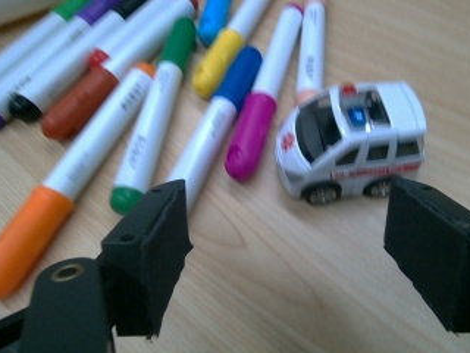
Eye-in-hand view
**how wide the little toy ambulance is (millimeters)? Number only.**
61

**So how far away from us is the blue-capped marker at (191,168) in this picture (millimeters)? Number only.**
143

